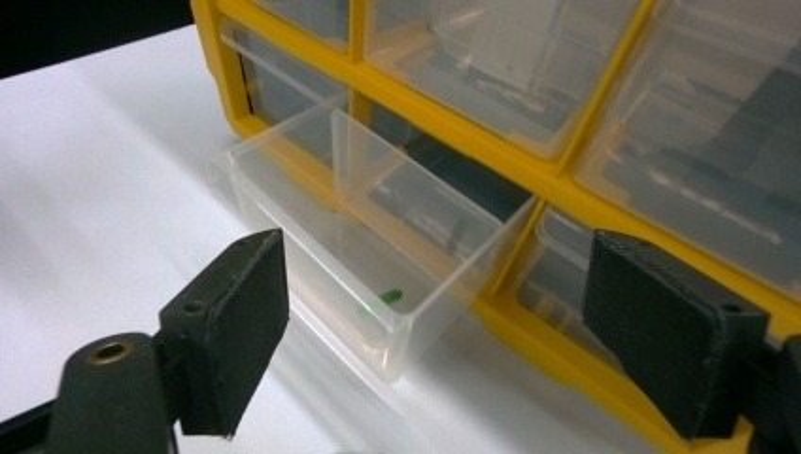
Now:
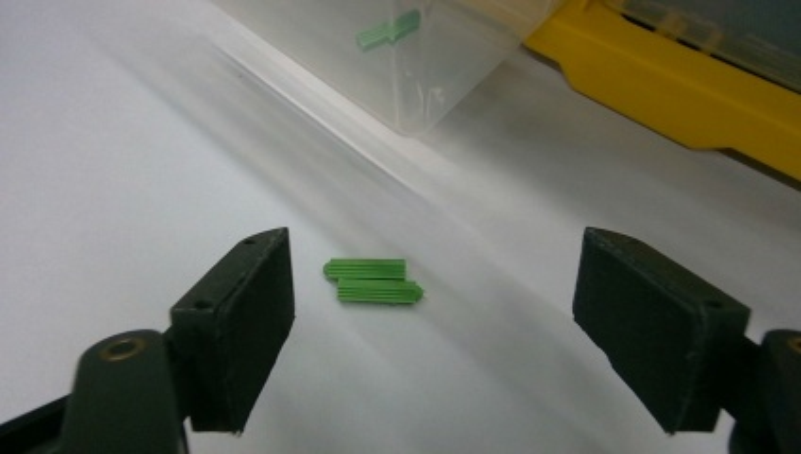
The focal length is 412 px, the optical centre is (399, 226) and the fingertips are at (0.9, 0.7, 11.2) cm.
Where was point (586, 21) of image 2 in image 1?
[494, 302]
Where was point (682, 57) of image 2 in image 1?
[547, 332]
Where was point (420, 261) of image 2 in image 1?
out of view
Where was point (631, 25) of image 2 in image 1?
[520, 307]
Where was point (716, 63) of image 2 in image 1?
[565, 338]
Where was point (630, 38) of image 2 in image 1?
[518, 316]
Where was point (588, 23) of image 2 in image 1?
[496, 303]
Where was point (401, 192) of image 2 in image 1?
[379, 403]
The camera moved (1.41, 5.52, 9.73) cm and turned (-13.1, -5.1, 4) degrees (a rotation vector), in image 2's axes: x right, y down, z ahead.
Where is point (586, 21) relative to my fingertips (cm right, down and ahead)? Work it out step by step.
In image 1: (494, 302)
Lens distortion: small
Corrected for the turn = (494, 302) rotated by (13.1, 5.1, -4) degrees = (534, 199)
Shift in y = 199 - 21 = 178 px
Pixels from centre = 199 - 226 = -27 px
Depth = (focal length * move down - pixels from centre * move ahead) / shift = (412 * 5.52 - (-27) * 9.73) / 178 = (2274.24 - (-262.71)) / 178 = 2536.95 / 178 = 14.3 cm
Right of the camera = (x - centre x) * depth / focal length = (586 - 399) * 14.3 / 412 = 6.5 cm
Down from the camera = (y - centre y) * depth / focal length = (21 - 226) * 14.3 / 412 = -7.1 cm
Offset = (right, down, depth) - fingertips = (6.5, -7.1, 14.3) - (0.9, 0.7, 11.2) = (5.6, -7.8, 3.1) cm
Would the fingertips close on that exact spot? no
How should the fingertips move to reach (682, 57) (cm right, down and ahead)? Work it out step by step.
In image 1: (547, 332)
Lens distortion: small
Corrected for the turn = (547, 332) rotated by (13.1, 5.1, -4) degrees = (589, 226)
Shift in y = 226 - 57 = 169 px
Pixels from centre = 226 - 226 = 0 px
Depth = (focal length * move down - pixels from centre * move ahead) / shift = (412 * 5.52 - 0 * 9.73) / 169 = (2274.24 - 0) / 169 = 2274.24 / 169 = 13.5 cm
Right of the camera = (x - centre x) * depth / focal length = (682 - 399) * 13.5 / 412 = 9.3 cm
Down from the camera = (y - centre y) * depth / focal length = (57 - 226) * 13.5 / 412 = -5.5 cm
Offset = (right, down, depth) - fingertips = (9.3, -5.5, 13.5) - (0.9, 0.7, 11.2) = (8.4, -6.2, 2.3) cm
Would the fingertips close on that exact spot? no
